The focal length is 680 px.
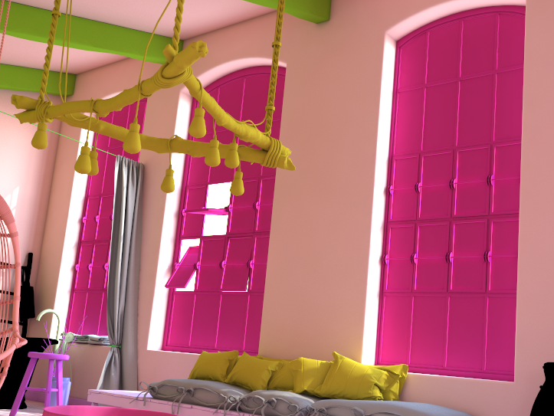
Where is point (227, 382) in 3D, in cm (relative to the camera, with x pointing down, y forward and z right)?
(143, 551, -40)

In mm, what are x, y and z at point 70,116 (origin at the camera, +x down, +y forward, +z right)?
(-636, 4809, -1435)

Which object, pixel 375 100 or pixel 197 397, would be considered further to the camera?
pixel 375 100

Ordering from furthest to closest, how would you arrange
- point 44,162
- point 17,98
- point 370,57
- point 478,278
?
point 44,162 → point 370,57 → point 478,278 → point 17,98

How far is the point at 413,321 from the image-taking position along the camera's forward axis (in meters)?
5.35

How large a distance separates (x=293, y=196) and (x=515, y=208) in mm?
1995

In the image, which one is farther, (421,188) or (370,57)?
(370,57)

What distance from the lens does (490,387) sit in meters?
4.61

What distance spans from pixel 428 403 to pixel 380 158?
205cm

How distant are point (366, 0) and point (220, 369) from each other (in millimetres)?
3488

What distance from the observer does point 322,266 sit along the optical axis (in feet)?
18.9

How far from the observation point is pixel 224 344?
6578mm

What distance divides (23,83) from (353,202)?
4.82m

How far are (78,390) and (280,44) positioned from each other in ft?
15.0

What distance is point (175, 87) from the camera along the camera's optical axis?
763cm

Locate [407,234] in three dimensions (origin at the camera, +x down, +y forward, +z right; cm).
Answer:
(21, 557, 108)

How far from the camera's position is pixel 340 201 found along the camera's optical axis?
5.81 meters

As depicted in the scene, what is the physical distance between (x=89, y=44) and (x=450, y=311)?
426 centimetres

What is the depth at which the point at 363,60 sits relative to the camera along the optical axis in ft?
19.7

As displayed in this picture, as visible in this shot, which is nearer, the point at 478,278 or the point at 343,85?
the point at 478,278

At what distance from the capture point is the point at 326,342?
5.57 m

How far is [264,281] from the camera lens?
644 centimetres

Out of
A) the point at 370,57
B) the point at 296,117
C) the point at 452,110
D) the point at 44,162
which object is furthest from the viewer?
the point at 44,162
